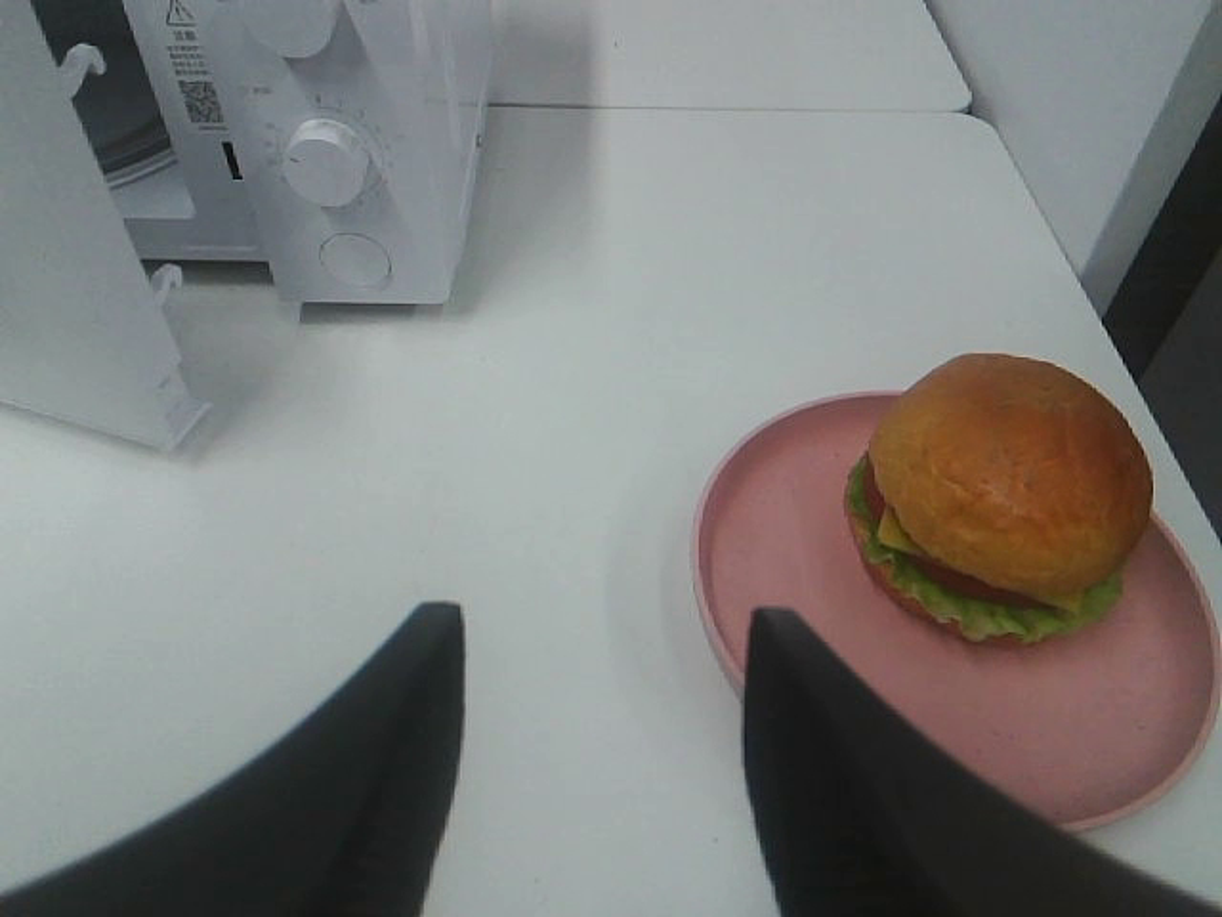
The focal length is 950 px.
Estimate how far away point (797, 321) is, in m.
0.537
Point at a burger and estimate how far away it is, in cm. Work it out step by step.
Position in the image: (999, 495)
Edge pixels: (941, 623), (1064, 371)
Span in pixels = √((1064 - 941)² + (623 - 371)²) = 280 px
Physical span ≈ 10.8 cm
Distance = focal length · physical span / span in pixels = 950 · 10.8 / 280 = 36.6 cm
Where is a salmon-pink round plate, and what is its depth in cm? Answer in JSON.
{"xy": [1083, 721], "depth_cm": 36.9}
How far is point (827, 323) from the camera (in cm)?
53.6
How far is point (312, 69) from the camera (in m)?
0.421
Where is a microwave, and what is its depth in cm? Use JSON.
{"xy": [294, 134], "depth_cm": 43.6}
